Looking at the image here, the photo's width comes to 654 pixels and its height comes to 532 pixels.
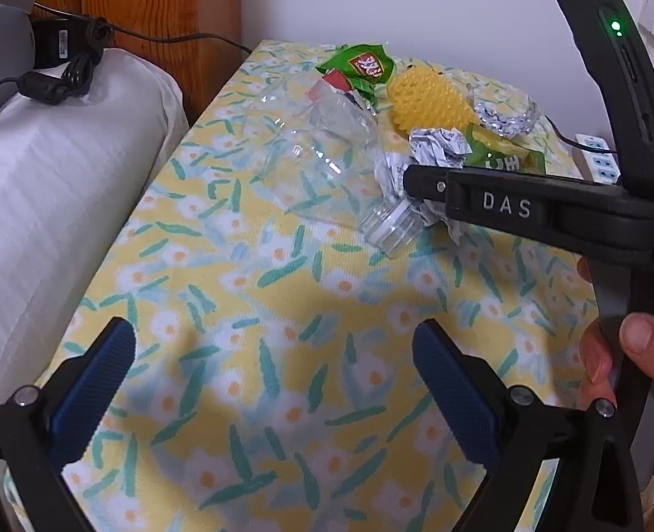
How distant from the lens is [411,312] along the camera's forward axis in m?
0.173

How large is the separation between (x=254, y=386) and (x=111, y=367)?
2.59 inches

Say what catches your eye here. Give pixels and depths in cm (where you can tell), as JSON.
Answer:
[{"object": "crumpled paper", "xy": [439, 147], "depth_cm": 18.3}, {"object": "clear plastic bottle", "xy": [335, 164]}]

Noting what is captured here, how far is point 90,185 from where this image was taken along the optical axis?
6.75 inches

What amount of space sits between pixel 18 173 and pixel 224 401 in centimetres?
17.1

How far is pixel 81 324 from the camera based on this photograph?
13.5 cm

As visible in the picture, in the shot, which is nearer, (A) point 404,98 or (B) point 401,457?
(B) point 401,457

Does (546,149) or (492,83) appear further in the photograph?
(492,83)

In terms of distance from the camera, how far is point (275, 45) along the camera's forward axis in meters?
0.350

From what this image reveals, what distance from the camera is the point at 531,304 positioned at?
18.6 centimetres

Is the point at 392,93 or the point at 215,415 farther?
the point at 392,93

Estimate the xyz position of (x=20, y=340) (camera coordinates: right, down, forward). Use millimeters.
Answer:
(-147, 42, 116)

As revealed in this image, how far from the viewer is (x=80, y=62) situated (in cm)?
16.7

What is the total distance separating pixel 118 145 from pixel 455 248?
9.23 inches

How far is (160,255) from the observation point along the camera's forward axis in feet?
0.550

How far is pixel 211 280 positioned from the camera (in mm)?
165

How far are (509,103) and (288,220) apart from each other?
1.128 feet

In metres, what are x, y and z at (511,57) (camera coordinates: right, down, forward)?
(0.285, -0.286, 0.382)
